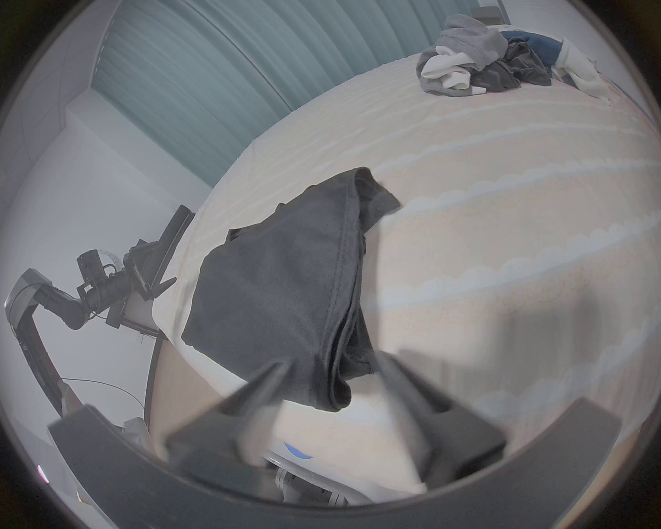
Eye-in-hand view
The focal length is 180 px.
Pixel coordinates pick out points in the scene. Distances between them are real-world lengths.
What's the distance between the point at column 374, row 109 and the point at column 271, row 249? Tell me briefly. Straight line: 36.2 cm.
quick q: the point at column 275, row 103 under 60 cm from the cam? No.
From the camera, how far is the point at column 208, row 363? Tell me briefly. Close to 20.0 cm.
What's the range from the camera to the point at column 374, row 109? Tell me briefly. Roughly 29.7 cm.
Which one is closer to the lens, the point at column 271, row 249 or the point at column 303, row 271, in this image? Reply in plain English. The point at column 303, row 271, by the look of it.
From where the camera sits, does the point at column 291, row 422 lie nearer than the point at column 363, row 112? Yes.
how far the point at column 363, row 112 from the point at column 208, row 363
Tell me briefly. roughly 54.1 cm
